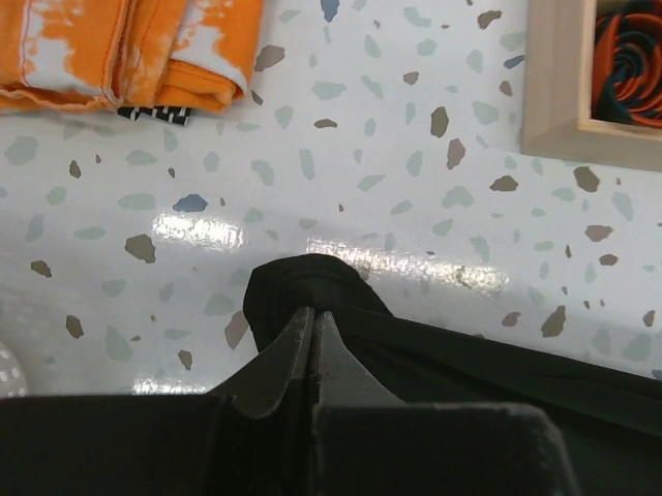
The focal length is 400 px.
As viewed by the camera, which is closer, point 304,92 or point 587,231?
point 304,92

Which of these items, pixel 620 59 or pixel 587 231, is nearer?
pixel 620 59

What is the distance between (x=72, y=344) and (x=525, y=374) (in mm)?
278

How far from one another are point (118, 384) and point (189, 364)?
0.042 metres

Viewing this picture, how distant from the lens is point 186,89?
0.725 ft

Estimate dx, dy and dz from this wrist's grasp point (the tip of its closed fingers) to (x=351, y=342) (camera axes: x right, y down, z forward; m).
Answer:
(0.016, 0.031, 0.098)

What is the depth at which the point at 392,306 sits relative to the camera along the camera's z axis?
0.841ft

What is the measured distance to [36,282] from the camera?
228 millimetres

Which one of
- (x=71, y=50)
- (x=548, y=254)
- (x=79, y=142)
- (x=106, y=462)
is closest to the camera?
(x=106, y=462)

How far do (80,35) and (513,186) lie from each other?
0.261 m

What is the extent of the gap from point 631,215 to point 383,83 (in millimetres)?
198

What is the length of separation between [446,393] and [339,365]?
0.185 m

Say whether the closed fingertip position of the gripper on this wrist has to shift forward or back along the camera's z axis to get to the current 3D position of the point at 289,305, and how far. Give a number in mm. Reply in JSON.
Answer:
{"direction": "forward", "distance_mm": 86}

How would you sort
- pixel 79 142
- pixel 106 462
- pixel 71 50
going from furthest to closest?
pixel 79 142, pixel 71 50, pixel 106 462

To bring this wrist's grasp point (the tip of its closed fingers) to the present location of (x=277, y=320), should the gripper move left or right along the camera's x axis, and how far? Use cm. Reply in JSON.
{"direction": "left", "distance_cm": 2.7}

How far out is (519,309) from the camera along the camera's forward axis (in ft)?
0.880

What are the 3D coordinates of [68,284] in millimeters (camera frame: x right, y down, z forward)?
(-155, 19, 230)

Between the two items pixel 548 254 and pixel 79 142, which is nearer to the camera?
pixel 79 142

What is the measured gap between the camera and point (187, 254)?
0.240 meters

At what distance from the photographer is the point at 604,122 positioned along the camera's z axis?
0.727ft

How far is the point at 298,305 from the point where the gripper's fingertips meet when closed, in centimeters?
8.6

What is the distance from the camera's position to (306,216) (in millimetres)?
250

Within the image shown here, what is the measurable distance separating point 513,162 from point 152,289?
0.802ft

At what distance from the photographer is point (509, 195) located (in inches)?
10.59

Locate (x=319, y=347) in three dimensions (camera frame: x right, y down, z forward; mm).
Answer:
(-5, 25, 103)

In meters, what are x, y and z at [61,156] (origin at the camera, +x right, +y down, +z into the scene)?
(-0.160, -0.055, 0.231)

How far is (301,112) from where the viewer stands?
9.90 inches
